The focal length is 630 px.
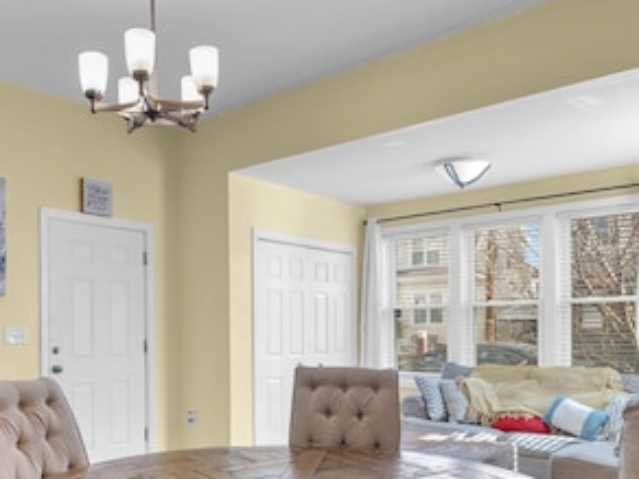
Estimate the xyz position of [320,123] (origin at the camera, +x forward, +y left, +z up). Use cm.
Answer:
(422, 1, 72)

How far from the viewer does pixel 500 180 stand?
5.79 m

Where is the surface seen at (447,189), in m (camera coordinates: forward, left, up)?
(6.04, -1.15, 0.43)

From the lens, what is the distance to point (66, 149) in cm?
429

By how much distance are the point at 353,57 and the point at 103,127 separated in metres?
1.87

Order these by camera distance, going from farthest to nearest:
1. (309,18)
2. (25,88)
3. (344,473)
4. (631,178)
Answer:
(631,178), (25,88), (309,18), (344,473)

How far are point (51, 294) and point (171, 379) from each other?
118 cm

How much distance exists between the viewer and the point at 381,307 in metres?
6.42

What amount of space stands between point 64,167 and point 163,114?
216cm

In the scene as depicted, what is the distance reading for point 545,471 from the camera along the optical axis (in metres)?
3.94

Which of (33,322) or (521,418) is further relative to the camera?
(521,418)

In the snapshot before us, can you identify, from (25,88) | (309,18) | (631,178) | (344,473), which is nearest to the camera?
(344,473)

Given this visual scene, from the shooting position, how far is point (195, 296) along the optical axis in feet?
15.7

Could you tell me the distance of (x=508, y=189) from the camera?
19.5 ft

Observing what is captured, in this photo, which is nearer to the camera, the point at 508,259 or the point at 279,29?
the point at 279,29

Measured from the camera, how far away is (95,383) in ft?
13.8

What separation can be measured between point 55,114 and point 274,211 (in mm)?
1865

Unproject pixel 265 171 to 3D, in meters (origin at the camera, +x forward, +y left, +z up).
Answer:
(4.82, 0.42, 0.49)

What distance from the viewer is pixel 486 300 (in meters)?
5.99

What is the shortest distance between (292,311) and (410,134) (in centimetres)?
203

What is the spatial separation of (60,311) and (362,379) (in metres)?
2.50

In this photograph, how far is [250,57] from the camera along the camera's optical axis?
12.5ft

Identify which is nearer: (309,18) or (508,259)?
(309,18)
